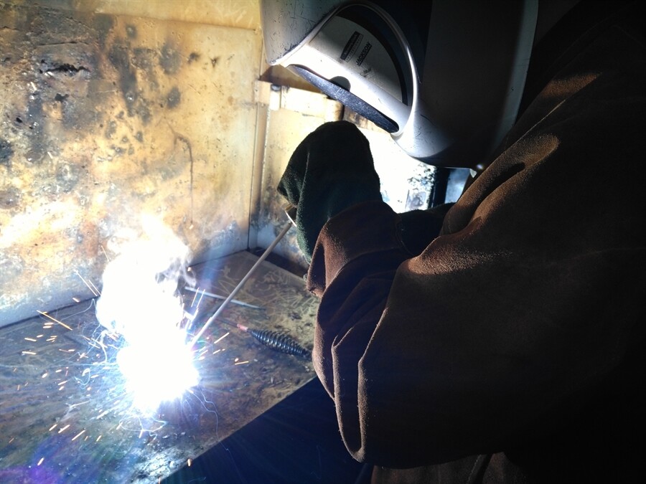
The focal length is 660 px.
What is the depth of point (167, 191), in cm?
132.8
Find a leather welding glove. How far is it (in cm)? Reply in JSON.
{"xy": [328, 178], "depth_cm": 78.4}
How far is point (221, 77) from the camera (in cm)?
133.2
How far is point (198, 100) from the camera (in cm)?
130.5
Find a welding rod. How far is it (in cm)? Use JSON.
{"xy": [242, 282], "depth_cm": 112.9}
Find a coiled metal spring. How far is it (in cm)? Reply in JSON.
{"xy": [278, 342], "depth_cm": 113.0}
